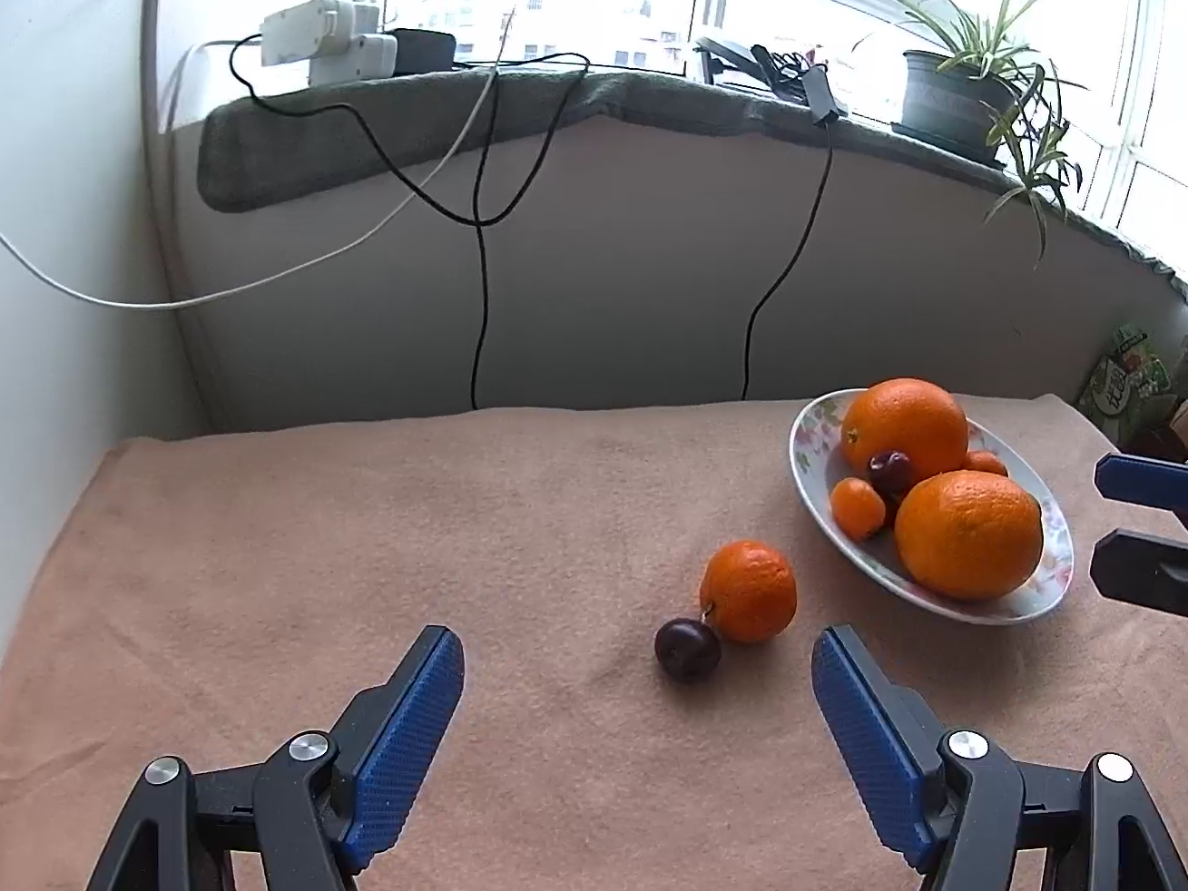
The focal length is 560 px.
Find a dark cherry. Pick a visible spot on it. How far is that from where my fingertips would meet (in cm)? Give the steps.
Where the fingertips would meet: pixel (637, 629), depth ~ 13.1 cm
Dark cherry: pixel (688, 649), depth ~ 19.9 cm
Forward = object depth - fingertip depth = 19.9 - 13.1 = 6.8 cm
Right of the fingertips ~ 1.9 cm
Down from the fingertips ~ 2.6 cm
Straight-line distance = sqrt(forward**2 + right**2 + down**2) = sqrt(6.8**2 + 1.9**2 + 2.6**2) = 7.5 cm
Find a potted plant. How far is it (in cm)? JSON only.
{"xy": [958, 104], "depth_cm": 42.6}
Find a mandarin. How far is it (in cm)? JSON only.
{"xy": [747, 578], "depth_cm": 20.5}
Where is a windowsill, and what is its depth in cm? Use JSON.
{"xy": [460, 103], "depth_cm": 30.5}
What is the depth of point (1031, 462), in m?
0.358
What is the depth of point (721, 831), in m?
0.161
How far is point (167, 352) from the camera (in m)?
0.323
